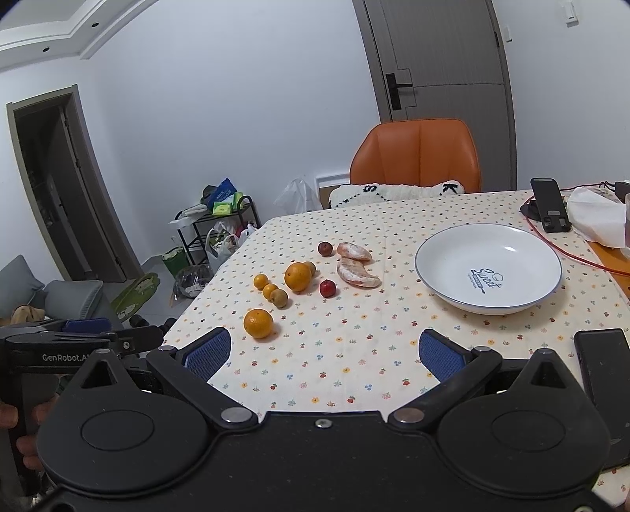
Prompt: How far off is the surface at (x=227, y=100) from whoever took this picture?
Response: About 1.76 meters

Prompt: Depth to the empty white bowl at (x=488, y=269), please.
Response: About 0.38 meters

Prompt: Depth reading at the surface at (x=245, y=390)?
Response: About 0.30 meters

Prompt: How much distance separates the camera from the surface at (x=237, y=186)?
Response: About 2.10 meters

